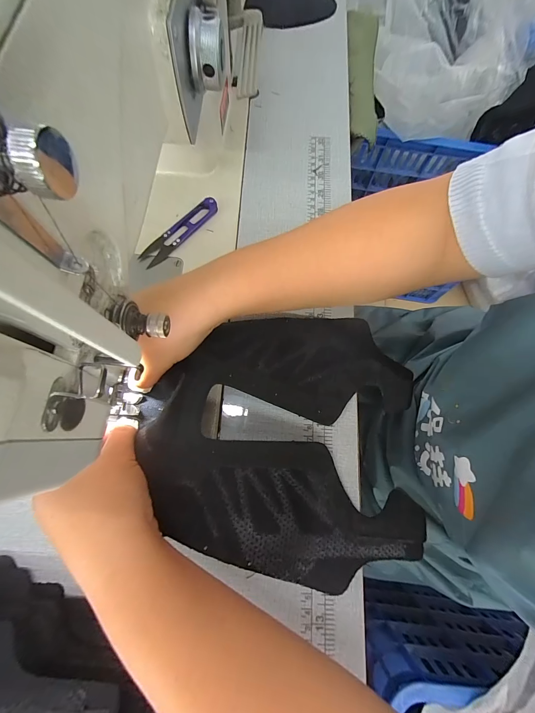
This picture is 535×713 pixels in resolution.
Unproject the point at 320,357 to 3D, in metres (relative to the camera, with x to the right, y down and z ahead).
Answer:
(0.050, 0.001, 0.273)

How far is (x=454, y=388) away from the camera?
273mm

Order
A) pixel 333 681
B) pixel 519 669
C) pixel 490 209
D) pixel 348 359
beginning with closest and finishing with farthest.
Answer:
pixel 333 681, pixel 490 209, pixel 348 359, pixel 519 669

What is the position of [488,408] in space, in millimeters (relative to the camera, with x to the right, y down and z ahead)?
(172, 41, 226)

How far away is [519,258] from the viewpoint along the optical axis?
8.07 inches

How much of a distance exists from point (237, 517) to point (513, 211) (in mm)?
279

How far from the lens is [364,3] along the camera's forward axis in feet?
1.703

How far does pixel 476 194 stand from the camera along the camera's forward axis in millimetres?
201

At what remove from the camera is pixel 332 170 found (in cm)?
34.1

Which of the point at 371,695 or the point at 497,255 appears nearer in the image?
the point at 371,695

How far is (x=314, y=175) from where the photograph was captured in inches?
13.36

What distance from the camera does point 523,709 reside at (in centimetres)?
30.9

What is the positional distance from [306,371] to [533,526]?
0.169m

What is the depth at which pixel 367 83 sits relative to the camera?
0.413 meters

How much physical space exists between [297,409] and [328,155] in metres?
0.305

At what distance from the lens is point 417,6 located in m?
0.527

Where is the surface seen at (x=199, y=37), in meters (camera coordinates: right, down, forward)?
(-0.042, -0.197, 0.179)

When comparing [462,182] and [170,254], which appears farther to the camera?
[170,254]

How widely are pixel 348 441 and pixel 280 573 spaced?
117 mm

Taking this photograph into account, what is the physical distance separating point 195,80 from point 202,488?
0.282 metres

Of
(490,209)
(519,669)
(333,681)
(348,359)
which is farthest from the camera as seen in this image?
(519,669)

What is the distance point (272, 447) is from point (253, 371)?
0.215ft

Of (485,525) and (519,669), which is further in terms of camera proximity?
(519,669)
